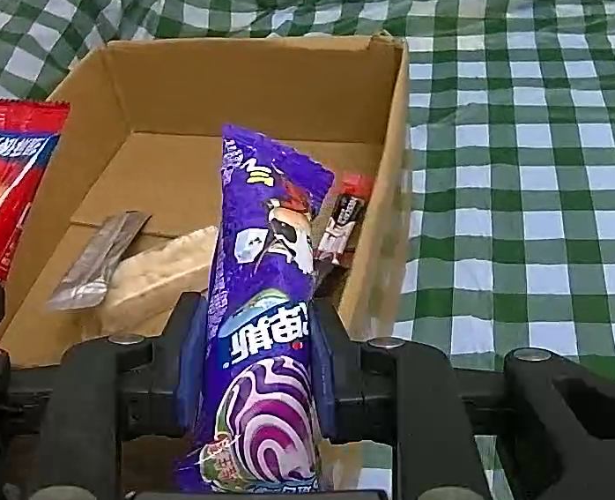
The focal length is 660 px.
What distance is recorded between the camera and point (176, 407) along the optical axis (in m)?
0.095

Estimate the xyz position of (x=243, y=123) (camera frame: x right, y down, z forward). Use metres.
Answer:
(-0.058, -0.115, 0.590)

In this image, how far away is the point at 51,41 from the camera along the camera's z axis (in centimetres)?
61.9

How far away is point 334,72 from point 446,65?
210 mm

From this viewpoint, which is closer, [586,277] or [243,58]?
[586,277]

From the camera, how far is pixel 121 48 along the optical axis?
55.9 centimetres

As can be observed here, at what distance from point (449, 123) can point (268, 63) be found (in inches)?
7.52

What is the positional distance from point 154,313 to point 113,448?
398 millimetres

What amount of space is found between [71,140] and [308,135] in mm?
208

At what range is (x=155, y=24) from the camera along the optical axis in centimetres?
74.8

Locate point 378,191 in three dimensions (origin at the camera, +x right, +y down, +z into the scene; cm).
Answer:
(4.0, -3.3, 37.4)

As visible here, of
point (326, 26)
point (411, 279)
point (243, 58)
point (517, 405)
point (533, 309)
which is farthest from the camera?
point (326, 26)

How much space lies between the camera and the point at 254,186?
0.162m

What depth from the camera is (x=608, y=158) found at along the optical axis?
1.786ft

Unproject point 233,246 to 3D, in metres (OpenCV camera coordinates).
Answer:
(-0.017, -0.001, 0.150)

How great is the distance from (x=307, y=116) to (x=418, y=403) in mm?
503

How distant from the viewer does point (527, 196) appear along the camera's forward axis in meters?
0.533

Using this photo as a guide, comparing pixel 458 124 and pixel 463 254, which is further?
pixel 458 124

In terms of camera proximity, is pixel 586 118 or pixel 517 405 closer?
pixel 517 405

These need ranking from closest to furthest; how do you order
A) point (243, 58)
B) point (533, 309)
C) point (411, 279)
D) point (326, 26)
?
1. point (533, 309)
2. point (411, 279)
3. point (243, 58)
4. point (326, 26)

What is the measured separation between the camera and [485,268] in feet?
1.595

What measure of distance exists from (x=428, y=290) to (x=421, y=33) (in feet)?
1.232

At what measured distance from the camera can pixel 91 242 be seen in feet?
1.558
